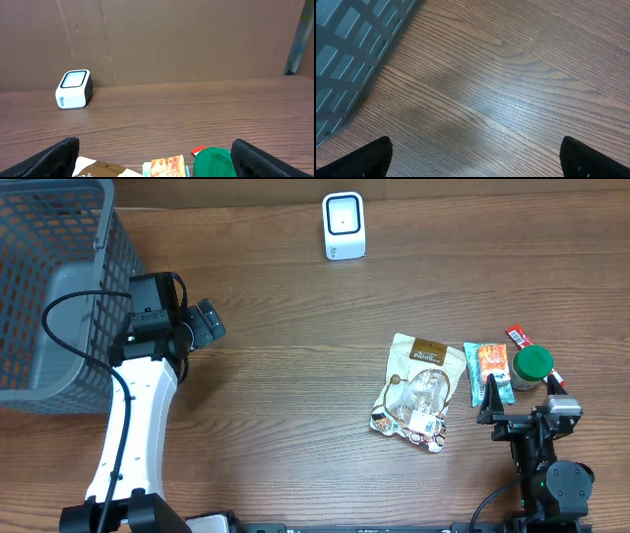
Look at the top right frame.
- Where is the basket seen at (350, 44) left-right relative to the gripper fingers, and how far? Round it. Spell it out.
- Left by eleven centimetres
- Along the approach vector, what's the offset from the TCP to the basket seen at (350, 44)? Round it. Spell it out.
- Eight centimetres
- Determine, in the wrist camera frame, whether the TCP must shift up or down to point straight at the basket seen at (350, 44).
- Up
